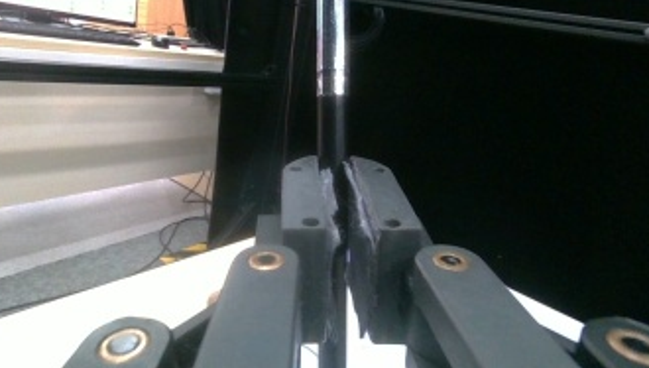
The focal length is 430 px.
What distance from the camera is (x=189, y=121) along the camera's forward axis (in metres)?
1.665

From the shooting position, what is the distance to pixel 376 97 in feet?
4.267

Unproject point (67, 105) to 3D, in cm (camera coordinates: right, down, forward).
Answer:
(-80.4, -24.6, 126.7)

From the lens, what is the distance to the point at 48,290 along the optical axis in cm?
130.4

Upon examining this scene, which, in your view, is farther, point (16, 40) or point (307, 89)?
point (307, 89)

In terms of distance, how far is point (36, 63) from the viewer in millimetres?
805

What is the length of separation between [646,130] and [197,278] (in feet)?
3.136

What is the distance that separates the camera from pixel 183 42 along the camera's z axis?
1801mm

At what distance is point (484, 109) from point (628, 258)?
1.479ft

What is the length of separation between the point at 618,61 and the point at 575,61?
0.257 ft

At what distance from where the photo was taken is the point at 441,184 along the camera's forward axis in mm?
1210

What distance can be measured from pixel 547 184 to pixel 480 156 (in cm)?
16.6

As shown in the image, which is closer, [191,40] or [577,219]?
[577,219]

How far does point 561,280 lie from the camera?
106.3 cm

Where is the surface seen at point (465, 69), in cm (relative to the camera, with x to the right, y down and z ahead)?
(36.2, -29.7, 112.5)

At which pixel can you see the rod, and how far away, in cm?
(329, 20), 9.4 cm

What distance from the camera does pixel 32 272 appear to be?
4.451ft

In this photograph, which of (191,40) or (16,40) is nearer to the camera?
(16,40)
